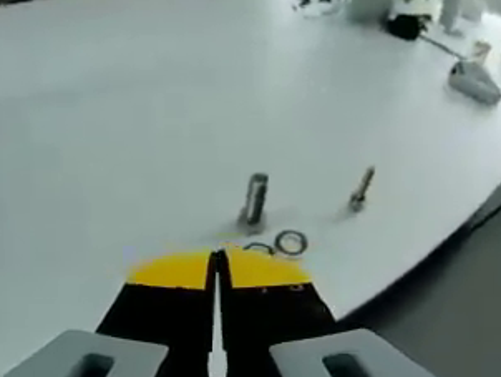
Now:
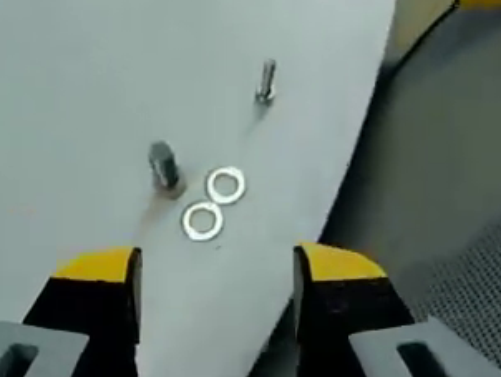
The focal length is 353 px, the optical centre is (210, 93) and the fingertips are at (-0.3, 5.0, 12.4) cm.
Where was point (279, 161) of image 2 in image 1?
[347, 250]
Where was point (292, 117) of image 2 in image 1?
[374, 225]
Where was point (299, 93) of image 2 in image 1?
[386, 212]
